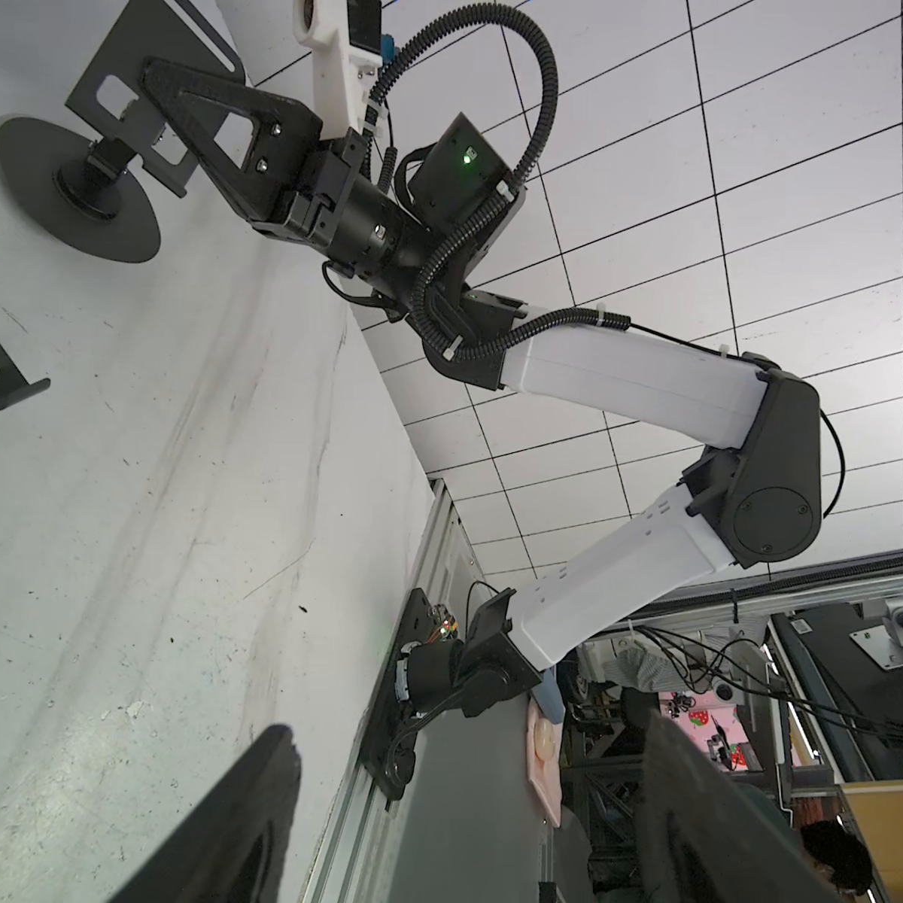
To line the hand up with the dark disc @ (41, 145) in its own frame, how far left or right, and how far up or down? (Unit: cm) left 23.8 cm, up 10.5 cm
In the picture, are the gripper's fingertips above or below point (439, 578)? below
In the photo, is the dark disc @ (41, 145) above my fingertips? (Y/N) Y
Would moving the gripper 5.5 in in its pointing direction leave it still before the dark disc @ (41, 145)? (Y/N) Y
